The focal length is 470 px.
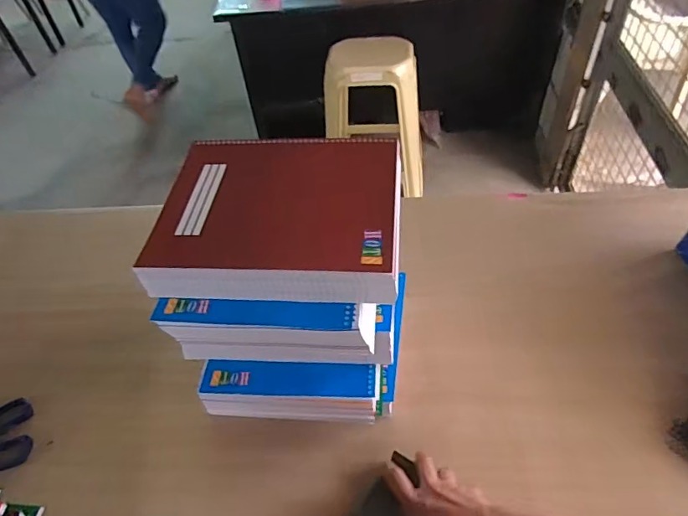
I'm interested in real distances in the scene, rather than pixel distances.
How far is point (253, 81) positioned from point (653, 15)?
1.88 m

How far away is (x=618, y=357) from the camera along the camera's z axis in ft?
2.39

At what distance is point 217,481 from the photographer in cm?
69.2

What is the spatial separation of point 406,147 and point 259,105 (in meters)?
0.96

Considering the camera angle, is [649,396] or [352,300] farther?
[649,396]

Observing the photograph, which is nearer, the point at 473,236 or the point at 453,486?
the point at 453,486

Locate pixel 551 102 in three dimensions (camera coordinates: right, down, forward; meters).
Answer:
(1.109, -0.828, 2.517)

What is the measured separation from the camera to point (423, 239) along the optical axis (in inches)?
34.03

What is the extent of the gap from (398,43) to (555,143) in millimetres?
939

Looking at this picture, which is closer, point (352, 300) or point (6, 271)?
point (352, 300)

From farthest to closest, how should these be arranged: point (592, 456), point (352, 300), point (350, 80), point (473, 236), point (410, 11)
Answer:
point (410, 11) → point (350, 80) → point (473, 236) → point (592, 456) → point (352, 300)

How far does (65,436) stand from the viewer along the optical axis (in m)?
0.67

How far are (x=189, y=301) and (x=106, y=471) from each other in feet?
1.10

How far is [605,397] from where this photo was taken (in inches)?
26.72

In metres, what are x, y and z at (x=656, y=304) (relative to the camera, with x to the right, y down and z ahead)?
(0.517, 0.077, 0.780)

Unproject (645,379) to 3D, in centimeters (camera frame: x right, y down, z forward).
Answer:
(43.5, 17.6, 68.1)

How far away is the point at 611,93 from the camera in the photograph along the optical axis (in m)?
1.84

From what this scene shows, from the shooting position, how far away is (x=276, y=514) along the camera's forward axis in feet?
2.27

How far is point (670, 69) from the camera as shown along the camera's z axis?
1445 millimetres

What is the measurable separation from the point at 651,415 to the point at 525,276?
0.990 feet

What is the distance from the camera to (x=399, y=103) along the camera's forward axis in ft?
7.02

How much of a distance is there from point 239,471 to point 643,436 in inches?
22.05

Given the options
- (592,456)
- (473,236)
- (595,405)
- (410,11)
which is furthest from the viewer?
(410,11)
